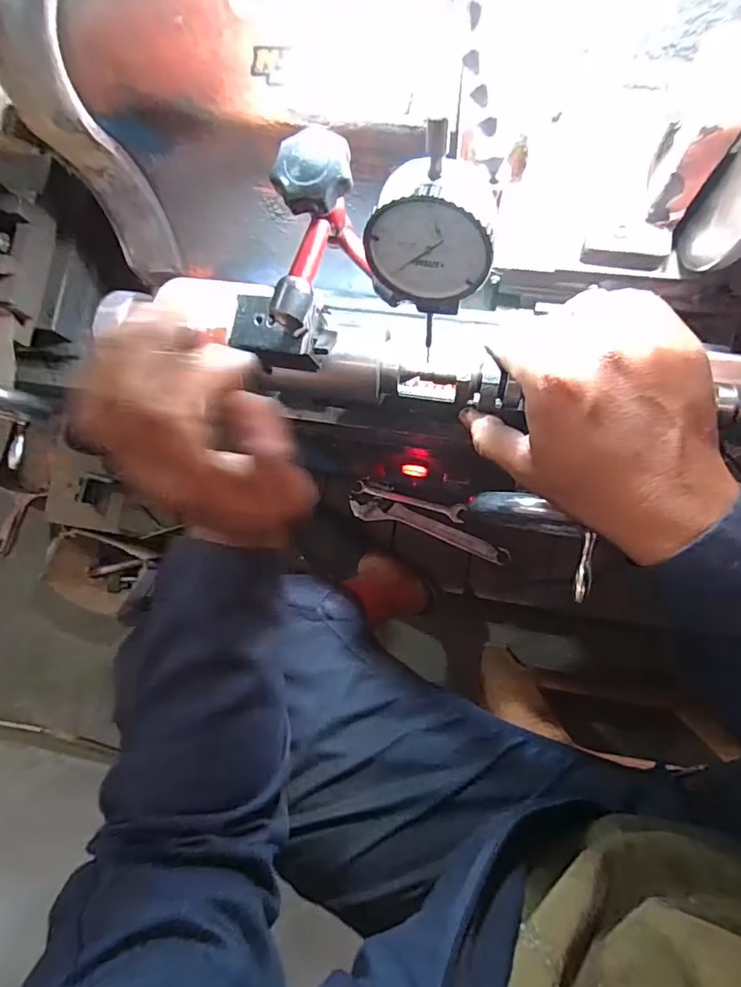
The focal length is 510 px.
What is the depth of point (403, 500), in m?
0.87
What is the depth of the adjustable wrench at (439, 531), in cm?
87.7
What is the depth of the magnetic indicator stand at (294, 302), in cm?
26.4
